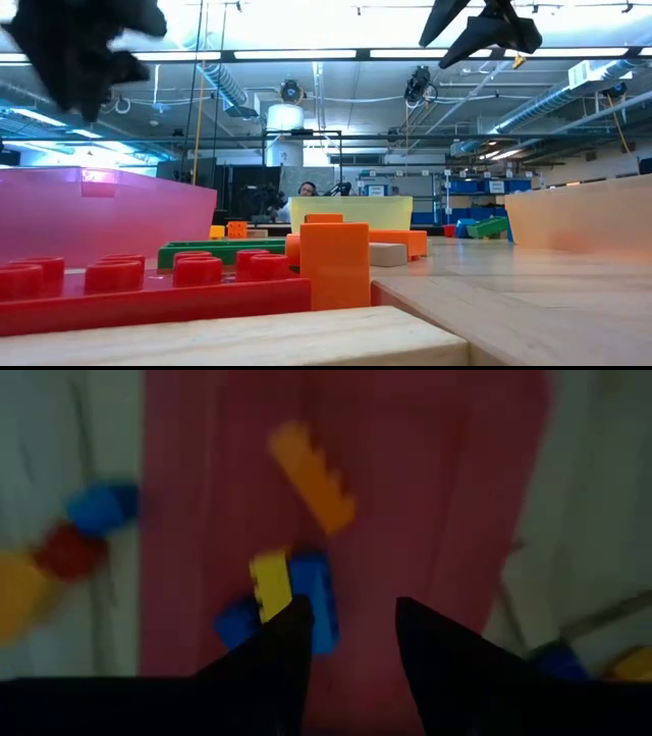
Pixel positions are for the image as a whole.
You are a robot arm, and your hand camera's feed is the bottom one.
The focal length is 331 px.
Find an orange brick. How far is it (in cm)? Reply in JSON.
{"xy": [310, 477], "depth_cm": 19.1}
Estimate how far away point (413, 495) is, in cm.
22.5
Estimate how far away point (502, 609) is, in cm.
24.4
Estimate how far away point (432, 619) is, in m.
0.09
